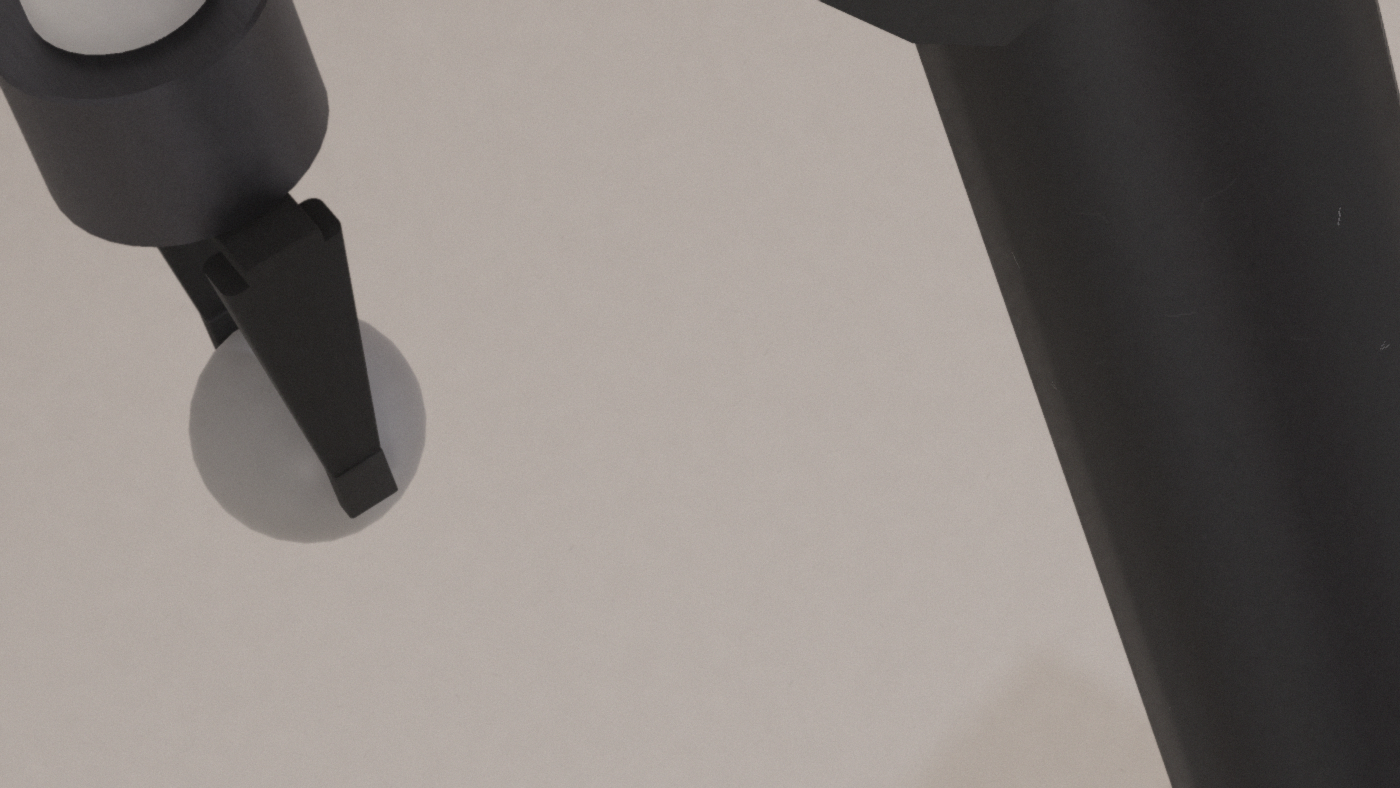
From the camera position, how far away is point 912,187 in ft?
7.916

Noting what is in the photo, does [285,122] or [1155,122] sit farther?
[285,122]

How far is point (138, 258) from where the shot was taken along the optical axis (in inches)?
99.07

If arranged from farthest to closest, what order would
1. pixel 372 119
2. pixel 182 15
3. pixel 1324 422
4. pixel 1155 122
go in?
1. pixel 372 119
2. pixel 182 15
3. pixel 1324 422
4. pixel 1155 122

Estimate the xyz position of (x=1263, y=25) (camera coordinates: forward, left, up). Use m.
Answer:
(0.650, -0.091, 0.060)

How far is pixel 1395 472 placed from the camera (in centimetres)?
73.0

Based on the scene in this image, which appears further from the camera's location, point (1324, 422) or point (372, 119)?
point (372, 119)

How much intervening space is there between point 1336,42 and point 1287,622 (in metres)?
0.131

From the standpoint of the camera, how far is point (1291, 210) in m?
0.677

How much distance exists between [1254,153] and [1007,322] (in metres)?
1.666

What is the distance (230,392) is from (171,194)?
11.7 cm

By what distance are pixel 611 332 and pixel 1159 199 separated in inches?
67.97

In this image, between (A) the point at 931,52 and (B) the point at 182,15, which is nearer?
(A) the point at 931,52

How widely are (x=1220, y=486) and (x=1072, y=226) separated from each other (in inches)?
2.71

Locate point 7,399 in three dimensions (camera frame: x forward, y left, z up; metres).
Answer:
(2.463, 0.426, -0.003)

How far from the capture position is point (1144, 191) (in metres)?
0.669

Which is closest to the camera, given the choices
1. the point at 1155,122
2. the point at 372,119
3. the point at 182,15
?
the point at 1155,122

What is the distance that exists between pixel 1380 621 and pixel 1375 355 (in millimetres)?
65

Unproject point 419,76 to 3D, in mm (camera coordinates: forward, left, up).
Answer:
(2566, 180, 203)

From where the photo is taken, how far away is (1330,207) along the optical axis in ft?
2.240

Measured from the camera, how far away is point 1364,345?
0.707m

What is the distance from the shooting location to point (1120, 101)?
0.654 metres

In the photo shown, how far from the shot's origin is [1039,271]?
698 mm
